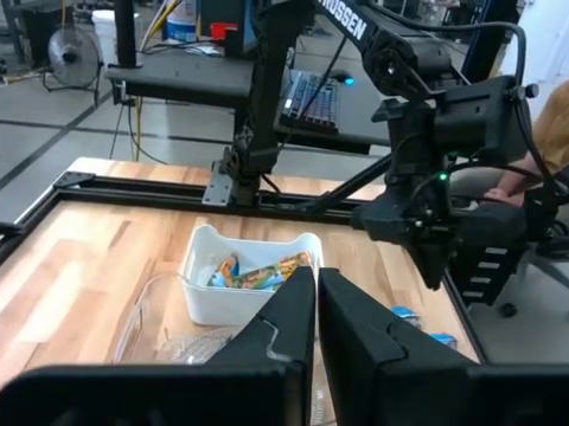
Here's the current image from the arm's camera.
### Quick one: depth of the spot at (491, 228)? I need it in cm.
36.4 centimeters

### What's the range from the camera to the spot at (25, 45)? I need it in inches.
144.4 inches

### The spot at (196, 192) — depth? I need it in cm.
80.0 centimeters

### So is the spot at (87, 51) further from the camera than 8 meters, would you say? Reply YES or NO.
NO

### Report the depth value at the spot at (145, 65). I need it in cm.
104.8 centimeters

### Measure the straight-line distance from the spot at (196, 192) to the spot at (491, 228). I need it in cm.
58.2 centimeters

